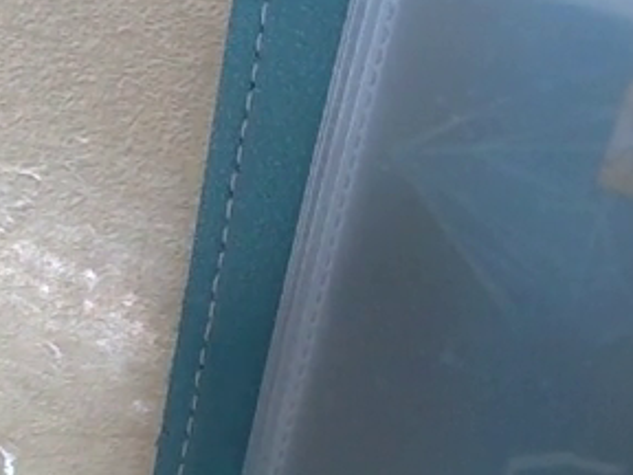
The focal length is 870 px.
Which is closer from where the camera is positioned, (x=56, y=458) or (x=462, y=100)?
(x=462, y=100)

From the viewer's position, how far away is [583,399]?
0.090 meters

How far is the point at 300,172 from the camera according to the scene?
9.2cm

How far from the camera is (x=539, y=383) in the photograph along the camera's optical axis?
0.090 metres

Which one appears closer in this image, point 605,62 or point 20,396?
point 605,62

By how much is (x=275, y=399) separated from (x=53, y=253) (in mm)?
31

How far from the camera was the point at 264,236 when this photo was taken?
95 mm

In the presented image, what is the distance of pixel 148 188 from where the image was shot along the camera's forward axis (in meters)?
0.101

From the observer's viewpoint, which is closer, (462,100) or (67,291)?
(462,100)

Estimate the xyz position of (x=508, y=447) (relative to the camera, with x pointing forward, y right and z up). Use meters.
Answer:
(0.093, 0.021, -0.023)

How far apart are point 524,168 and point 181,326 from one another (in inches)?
1.69

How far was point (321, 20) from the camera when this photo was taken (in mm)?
88

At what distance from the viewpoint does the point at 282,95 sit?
0.091 m

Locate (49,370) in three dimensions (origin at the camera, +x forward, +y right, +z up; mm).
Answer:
(109, -32, -16)

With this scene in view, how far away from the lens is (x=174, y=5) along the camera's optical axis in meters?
0.095

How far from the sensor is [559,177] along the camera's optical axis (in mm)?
85

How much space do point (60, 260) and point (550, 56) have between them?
2.38 inches

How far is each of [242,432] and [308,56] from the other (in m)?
0.043

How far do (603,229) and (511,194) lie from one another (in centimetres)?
1.0

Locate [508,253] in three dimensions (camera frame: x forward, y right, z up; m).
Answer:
(0.088, 0.020, -0.002)

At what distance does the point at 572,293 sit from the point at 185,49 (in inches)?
1.92
